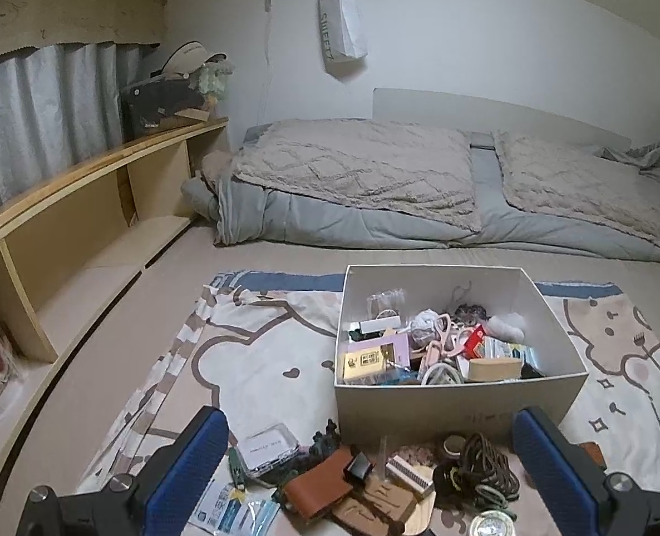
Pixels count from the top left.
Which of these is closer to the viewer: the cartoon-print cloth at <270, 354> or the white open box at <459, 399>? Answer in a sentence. The white open box is nearer the lens.
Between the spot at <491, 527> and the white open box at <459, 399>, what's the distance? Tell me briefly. Just about 15.0 cm.
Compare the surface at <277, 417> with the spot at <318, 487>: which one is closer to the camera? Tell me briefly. The spot at <318, 487>.
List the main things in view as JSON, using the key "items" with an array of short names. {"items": ["open box of small items", "cartoon-print cloth", "wooden shelf", "bedding", "curtain", "hanging white bag", "coiled dark cable", "gripper fingers"]}
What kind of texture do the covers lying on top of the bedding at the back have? The covers have a quilted, puckered texture.
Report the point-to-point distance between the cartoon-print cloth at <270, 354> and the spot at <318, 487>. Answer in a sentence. My estimate is 26.6 cm.
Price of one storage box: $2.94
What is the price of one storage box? One storage box costs $2.94.
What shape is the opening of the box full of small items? The opening of the box is roughly rectangular.
